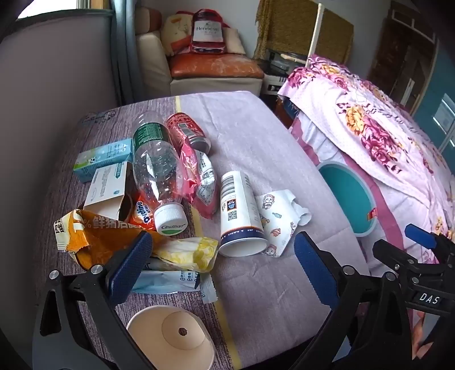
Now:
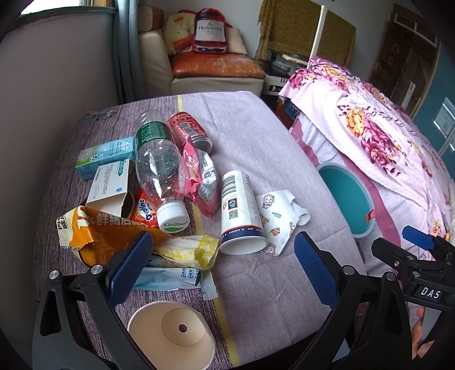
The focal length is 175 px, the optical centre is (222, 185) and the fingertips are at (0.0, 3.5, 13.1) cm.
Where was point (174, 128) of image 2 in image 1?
[171, 129]
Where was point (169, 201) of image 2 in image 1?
[167, 203]
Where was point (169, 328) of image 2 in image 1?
[169, 331]
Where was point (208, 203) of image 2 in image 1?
[207, 205]
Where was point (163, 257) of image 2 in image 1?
[162, 260]
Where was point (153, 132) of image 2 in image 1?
[150, 134]
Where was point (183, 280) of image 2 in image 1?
[182, 283]
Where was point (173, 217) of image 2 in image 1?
[171, 219]
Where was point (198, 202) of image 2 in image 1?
[196, 203]
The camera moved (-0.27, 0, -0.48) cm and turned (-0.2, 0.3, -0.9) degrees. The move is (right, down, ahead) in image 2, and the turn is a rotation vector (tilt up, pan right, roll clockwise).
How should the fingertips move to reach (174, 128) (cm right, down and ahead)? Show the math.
Match in image 1: (171, 129)
Lens distortion: small
Without the rotation = (171, 129) rotated by (0.2, -0.3, 0.9) degrees = (171, 127)
Disparity in x = 171 - 174 = -3 px, too small to triangulate
Depth by eye ≈ 29.5 cm
Right of the camera ≈ -8.7 cm
Down from the camera ≈ -10.3 cm
From the fingertips = (right, down, depth) - fingertips = (-8.7, -10.3, 29.5) - (0.0, 3.5, 13.1) = (-8.7, -13.8, 16.4) cm
Between the fingers? no
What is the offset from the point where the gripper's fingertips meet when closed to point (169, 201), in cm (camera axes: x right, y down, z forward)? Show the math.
Match in image 1: (167, 203)
Lens distortion: small
Without the rotation = (167, 203) rotated by (0.2, -0.3, 0.9) degrees = (166, 202)
Disparity in x = 166 - 169 = -3 px, too small to triangulate
Depth by eye ≈ 17.2 cm
Right of the camera ≈ -5.4 cm
Down from the camera ≈ 1.6 cm
From the fingertips = (right, down, depth) - fingertips = (-5.4, 1.6, 17.2) - (0.0, 3.5, 13.1) = (-5.4, -1.9, 4.1) cm
Between the fingers? no
